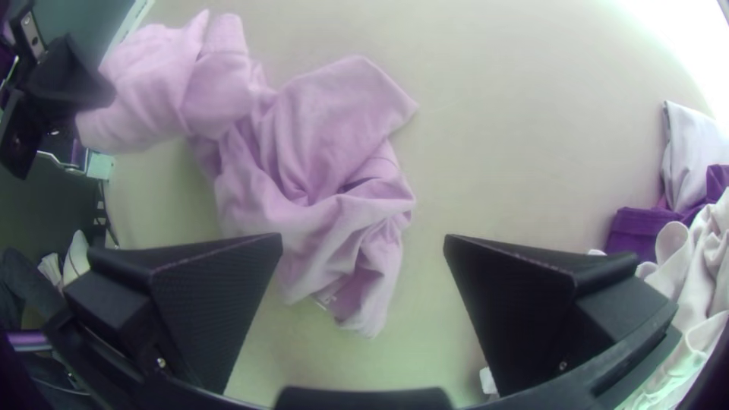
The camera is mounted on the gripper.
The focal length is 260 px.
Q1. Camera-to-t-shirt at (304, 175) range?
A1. 7.6 inches

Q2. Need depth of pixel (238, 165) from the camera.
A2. 7.7 inches

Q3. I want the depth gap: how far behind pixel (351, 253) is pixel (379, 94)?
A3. 1.6 inches

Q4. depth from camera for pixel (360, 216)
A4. 5.5 inches

